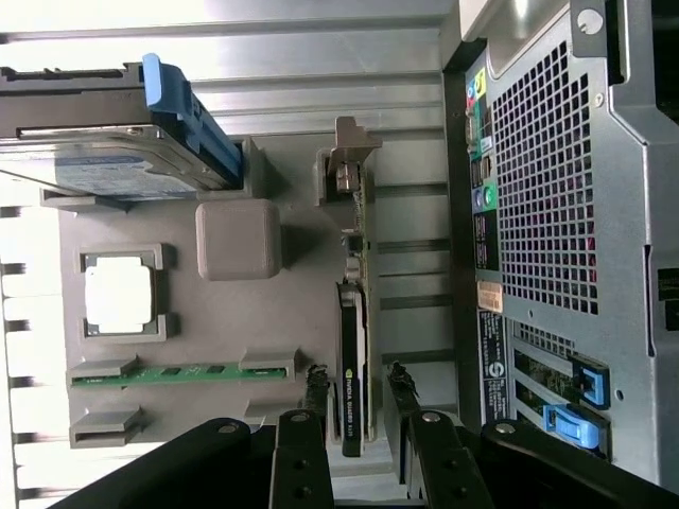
the gpu near (351, 339) depth from viewpoint	0.215 meters
line length the gpu near (351, 339) to point (369, 392)	0.030 meters
point (563, 223) vs point (288, 230) farther	Point (288, 230)
point (616, 370) distance to camera	0.147 meters
point (369, 392) observed depth	0.217 meters
